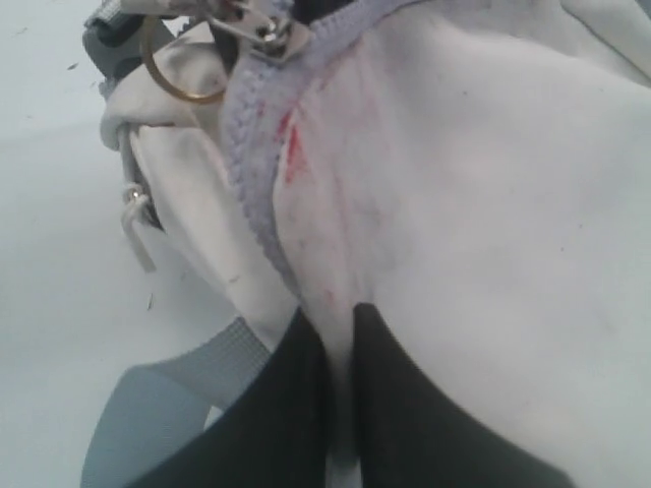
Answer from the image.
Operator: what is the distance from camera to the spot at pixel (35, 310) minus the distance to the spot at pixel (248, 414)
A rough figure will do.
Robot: The gap is 165 mm.
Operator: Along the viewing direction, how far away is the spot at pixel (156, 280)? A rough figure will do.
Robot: 242 mm or so.
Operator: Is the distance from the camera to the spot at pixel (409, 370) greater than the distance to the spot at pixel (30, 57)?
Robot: Nope.
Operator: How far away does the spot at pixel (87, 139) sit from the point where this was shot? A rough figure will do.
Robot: Maybe 258 mm.
